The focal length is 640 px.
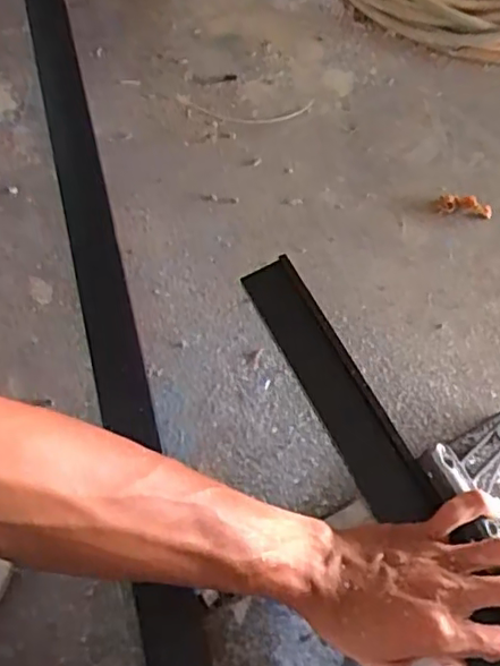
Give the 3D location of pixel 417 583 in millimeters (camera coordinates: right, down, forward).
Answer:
(103, 152, 406)

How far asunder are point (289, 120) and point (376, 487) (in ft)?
1.444

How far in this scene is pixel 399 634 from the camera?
1.315 feet

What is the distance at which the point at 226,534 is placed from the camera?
1.282 ft

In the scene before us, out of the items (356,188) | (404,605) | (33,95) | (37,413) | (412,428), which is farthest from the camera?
(33,95)

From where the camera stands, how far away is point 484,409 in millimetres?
584

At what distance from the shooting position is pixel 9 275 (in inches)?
26.68

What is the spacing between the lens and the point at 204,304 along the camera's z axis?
64.7 centimetres

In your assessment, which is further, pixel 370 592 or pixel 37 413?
pixel 370 592

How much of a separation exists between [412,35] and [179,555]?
0.653 m

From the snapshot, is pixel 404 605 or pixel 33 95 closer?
pixel 404 605

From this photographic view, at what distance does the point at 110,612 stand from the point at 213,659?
9.0 cm

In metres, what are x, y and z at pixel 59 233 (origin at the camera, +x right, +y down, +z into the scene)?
(-0.198, -0.105, 0.679)

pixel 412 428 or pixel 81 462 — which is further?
pixel 412 428

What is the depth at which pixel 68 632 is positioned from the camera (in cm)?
55.1

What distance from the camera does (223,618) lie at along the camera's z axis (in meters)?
0.542

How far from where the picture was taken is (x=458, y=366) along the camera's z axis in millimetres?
605

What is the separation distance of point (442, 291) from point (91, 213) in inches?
15.56

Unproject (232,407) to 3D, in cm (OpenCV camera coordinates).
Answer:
(-1.5, 6.7, 60.7)

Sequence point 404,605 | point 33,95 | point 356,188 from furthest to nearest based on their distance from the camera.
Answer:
1. point 33,95
2. point 356,188
3. point 404,605

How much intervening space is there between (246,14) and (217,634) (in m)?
0.687

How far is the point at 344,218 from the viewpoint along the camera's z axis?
673 mm

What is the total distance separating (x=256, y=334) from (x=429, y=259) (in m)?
0.194
